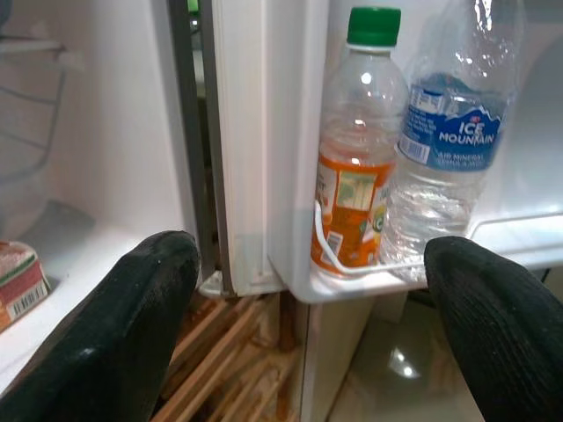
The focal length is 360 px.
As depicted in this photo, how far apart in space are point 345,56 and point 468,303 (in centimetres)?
18.0

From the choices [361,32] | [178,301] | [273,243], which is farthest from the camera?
[273,243]

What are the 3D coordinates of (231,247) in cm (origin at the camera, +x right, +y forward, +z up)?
(-4.6, 31.2, -3.2)

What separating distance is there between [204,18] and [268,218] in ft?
0.46

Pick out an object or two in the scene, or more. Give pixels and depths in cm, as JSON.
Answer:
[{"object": "bottles", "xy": [355, 176], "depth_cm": 22.6}]

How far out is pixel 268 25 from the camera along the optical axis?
19.9 cm

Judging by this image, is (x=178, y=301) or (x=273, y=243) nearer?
(x=178, y=301)

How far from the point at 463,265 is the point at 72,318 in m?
0.08

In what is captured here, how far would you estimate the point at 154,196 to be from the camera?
0.32m

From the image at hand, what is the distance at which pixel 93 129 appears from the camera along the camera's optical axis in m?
0.32

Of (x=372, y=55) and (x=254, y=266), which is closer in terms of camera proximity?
(x=372, y=55)

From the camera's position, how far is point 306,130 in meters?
0.21

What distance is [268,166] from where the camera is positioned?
246mm

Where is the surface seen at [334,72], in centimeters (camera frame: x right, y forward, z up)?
(3.1, 21.7, 8.4)

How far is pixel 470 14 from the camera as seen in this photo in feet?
0.74

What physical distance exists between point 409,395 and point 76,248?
83.2 cm

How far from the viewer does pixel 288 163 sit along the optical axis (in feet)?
0.76

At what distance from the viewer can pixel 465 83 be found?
0.24m
